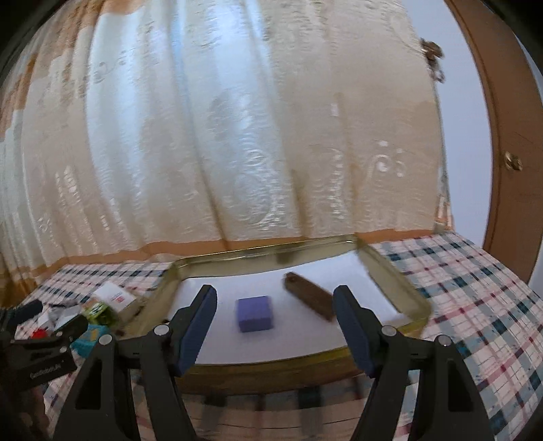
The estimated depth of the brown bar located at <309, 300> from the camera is 23.8 centimeters.
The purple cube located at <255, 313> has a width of 4.1 centimeters.
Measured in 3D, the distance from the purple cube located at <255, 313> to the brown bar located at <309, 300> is 6.7 centimeters.
